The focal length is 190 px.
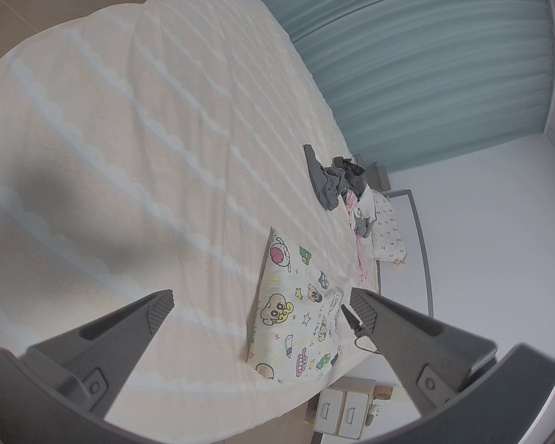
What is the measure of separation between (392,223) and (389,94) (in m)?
1.101

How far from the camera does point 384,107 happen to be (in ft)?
4.235

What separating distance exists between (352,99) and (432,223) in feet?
4.307

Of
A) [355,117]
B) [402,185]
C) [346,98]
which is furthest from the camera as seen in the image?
[402,185]

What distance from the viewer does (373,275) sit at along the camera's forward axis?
1.302 metres

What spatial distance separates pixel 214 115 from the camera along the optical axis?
0.242 meters

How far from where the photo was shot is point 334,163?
797 mm

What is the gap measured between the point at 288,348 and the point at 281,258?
134 mm

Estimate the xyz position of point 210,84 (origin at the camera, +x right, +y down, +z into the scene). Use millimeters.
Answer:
(-105, -221, 241)

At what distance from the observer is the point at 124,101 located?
13.2 cm

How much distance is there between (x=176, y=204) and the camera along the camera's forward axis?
18.1 centimetres

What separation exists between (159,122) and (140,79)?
6.2 centimetres

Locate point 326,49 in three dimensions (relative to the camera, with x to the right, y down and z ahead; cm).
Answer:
(36.9, -116.1, 95.0)

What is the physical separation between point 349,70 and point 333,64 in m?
0.128

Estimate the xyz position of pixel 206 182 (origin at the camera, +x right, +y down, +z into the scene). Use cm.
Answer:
(-8.9, -4.8, 21.9)

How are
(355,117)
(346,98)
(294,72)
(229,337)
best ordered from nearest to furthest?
(229,337)
(294,72)
(346,98)
(355,117)

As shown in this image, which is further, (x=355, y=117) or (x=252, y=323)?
(x=355, y=117)

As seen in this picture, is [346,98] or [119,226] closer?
[119,226]

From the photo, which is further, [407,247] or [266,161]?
[407,247]

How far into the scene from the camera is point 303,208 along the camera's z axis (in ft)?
1.477

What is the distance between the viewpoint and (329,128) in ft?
3.023

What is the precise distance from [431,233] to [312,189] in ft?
5.281

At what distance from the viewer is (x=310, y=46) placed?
94.8 centimetres
